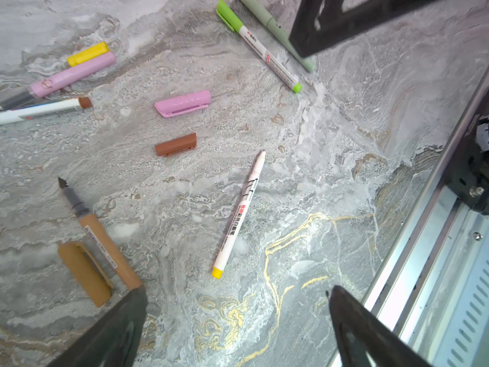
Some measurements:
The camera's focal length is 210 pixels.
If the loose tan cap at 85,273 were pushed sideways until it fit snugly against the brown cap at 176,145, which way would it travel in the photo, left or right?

right

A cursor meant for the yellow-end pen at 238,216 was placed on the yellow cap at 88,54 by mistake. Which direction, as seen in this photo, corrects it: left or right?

right

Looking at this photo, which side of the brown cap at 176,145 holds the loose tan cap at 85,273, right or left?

left

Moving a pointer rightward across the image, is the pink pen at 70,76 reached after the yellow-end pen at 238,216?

no

